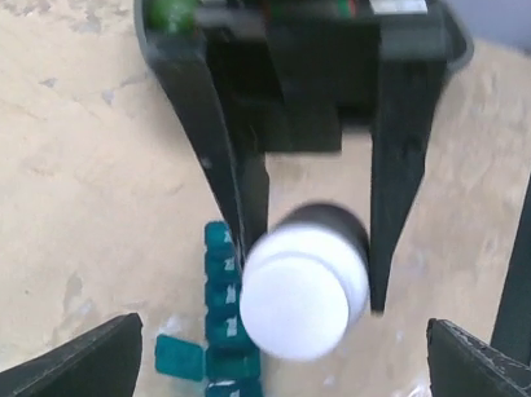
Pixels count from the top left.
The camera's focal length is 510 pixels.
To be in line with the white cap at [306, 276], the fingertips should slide 0.007 meters right.
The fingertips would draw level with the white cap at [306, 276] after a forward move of 0.028 meters.
